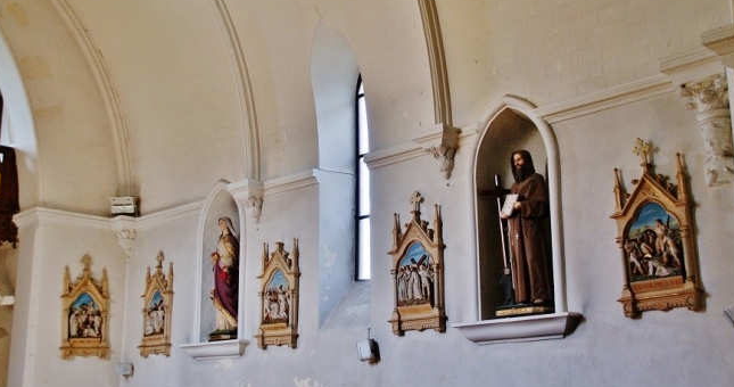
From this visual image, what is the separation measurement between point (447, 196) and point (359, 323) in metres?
1.68

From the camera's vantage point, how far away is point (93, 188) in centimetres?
1285

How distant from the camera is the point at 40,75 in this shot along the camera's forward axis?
1248 cm

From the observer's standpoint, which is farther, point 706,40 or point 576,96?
point 576,96

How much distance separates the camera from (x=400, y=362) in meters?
8.91

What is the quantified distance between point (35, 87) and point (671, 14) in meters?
8.51

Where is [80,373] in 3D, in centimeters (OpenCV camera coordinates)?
(-377, 237, 1218)

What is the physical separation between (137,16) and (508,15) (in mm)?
5401

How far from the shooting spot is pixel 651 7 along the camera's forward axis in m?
7.59

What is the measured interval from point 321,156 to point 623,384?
4510 mm

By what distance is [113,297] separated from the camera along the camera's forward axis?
41.8ft

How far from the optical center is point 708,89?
6989 millimetres

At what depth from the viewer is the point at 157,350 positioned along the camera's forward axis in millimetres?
11876

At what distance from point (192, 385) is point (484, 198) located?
4.68 metres

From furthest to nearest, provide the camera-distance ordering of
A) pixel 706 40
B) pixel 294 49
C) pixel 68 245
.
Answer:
pixel 68 245
pixel 294 49
pixel 706 40

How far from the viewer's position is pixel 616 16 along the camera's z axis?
7.82 m

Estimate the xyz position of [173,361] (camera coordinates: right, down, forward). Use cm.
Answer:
(-243, 211, 1164)

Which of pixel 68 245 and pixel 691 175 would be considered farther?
pixel 68 245

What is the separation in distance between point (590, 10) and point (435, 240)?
2.56 meters

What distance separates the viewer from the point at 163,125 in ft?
40.6

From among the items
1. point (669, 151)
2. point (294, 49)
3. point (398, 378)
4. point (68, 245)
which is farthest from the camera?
point (68, 245)

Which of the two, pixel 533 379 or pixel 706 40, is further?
pixel 533 379

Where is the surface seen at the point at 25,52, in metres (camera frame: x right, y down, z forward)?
(-4.56, -1.88, 12.36)
